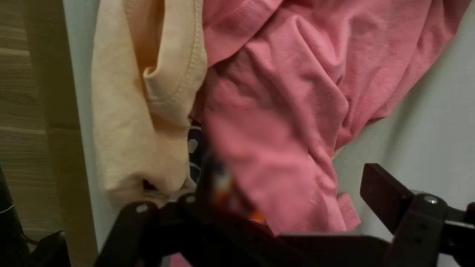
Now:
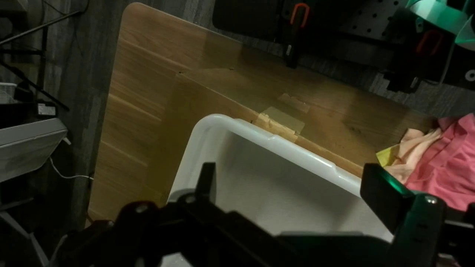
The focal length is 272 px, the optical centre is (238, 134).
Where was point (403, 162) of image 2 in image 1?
out of view
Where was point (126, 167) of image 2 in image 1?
[46, 151]
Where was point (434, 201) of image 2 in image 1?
on the gripper
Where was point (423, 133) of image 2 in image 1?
out of view
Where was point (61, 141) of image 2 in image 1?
out of view
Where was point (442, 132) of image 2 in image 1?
out of view
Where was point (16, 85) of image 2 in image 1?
out of view
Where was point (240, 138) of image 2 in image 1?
out of view
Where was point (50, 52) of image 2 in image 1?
out of view
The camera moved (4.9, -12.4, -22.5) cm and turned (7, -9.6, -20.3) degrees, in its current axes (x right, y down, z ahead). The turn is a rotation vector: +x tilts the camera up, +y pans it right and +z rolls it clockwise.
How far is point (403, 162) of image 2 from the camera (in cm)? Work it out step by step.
In image 1: out of view, so can't triangulate
Depth ≈ 60.7 cm
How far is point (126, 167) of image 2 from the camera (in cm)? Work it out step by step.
In image 1: (46, 151)
Lens distortion: small
With the camera's turn undone = (46, 151) rotated by (-7, 9.6, 20.3) degrees = (107, 127)
Disparity in y = 127 − 167 = -40 px
Pixels from centre = 127 − 134 = -7 px
Depth = (focal length × move down − pixels from centre × move ahead) / disparity = (272 × (-12.4) − (-7) × (-22.5)) / (-40) = (-3372.8 − 157.5) / (-40) = -3530.3 / (-40) = 88.3 cm
